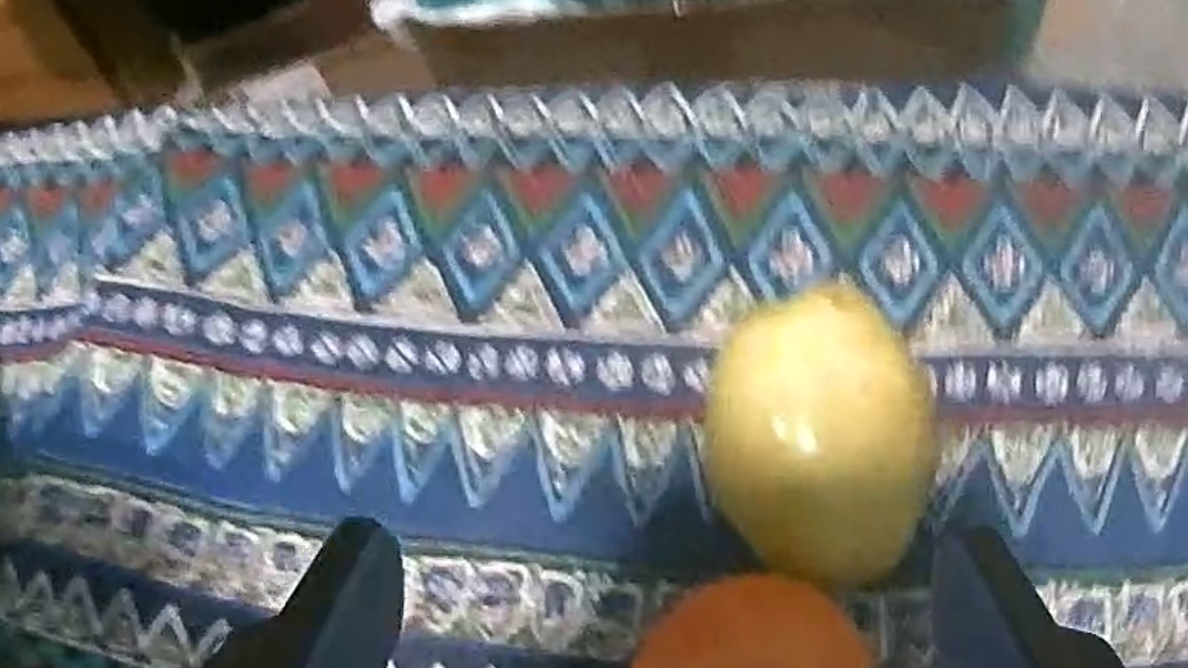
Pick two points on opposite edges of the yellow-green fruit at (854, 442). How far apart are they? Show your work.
True size ≈ 6.3 cm
Endpoints: (708, 393), (935, 469)
Size in the image = √((935 - 708)² + (469 - 393)²) = 239 px
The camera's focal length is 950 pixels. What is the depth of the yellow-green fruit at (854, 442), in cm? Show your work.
Depth = focal length × true size / size in the image = 950 × 6.3 / 239 = 25.0 cm
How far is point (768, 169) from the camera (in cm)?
31.8
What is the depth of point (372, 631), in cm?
10.4
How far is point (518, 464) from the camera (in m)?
0.297
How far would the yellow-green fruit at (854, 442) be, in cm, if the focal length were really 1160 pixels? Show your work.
Depth = focal length × true size / size in the image = 1160 × 6.3 / 239 = 30.6 cm
